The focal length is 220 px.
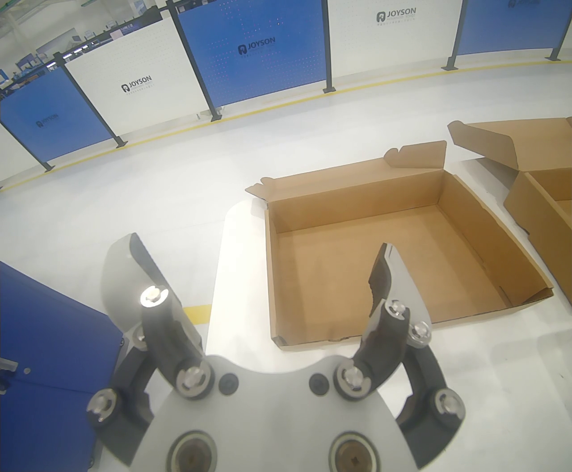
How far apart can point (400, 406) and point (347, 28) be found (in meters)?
3.218

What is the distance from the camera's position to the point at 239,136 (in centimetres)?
245.9

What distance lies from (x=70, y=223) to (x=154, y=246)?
1.269 meters

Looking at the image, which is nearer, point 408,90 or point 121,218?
point 121,218

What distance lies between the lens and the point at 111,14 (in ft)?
7.143

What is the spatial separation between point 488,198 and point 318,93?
294.7cm

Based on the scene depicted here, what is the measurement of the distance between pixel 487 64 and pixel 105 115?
519.4cm

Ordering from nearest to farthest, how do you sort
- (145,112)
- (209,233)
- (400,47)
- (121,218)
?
1. (209,233)
2. (121,218)
3. (400,47)
4. (145,112)

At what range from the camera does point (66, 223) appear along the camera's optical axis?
2070mm

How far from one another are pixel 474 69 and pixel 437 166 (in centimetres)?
365.4

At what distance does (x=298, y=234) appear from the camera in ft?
1.336

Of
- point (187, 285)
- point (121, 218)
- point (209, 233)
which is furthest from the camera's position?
point (121, 218)

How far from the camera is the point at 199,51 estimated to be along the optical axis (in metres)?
2.339

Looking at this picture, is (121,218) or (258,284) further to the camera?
(121,218)

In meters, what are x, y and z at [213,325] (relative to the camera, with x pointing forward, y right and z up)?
(0.329, -0.098, -0.139)

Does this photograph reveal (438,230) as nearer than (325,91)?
Yes

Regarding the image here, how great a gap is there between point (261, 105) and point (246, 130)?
2.112ft

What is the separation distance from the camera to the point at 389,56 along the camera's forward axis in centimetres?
242.1

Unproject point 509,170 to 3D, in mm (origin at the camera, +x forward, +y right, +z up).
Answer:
(403, 480, 137)

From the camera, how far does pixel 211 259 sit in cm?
140.3

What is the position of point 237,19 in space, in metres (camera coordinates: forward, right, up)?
(2.104, -0.412, 2.279)

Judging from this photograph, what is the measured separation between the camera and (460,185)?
1.053ft

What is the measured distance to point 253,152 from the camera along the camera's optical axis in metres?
2.147
